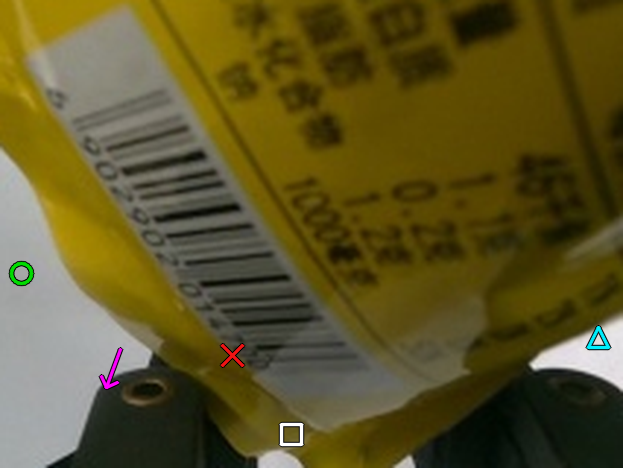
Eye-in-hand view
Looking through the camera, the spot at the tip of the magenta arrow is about 7.3 centimetres away.
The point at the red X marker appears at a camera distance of 6.2 centimetres.
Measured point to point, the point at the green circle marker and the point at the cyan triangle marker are 19.0 centimetres apart.
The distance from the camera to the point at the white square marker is 7.2 centimetres.
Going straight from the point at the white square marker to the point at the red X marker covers 1.5 centimetres.
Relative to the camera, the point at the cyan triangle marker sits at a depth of 20.6 centimetres.
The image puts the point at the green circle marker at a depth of 20.9 centimetres.
